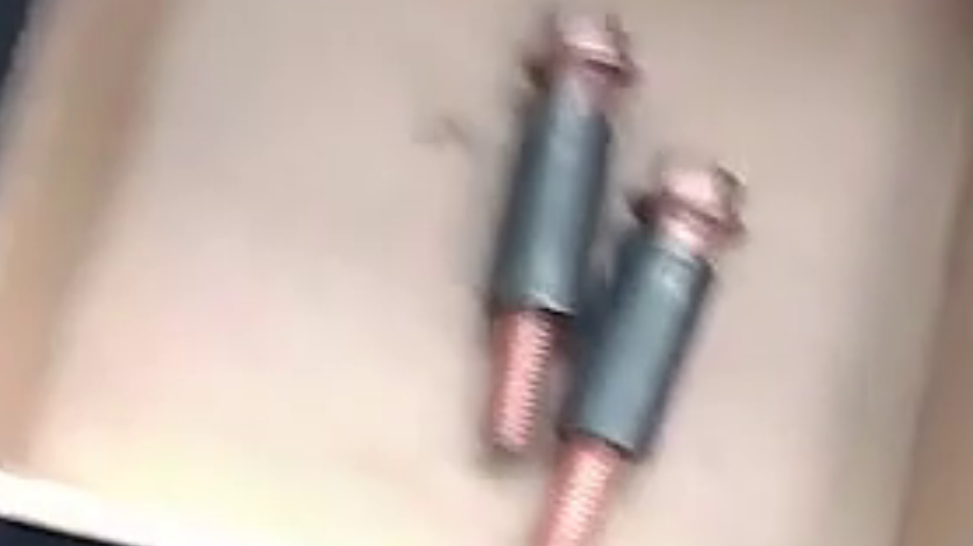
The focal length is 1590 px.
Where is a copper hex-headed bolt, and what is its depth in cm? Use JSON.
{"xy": [687, 215], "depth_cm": 26.5}
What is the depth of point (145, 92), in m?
0.285
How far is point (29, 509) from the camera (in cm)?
23.1
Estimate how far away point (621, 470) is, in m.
0.272
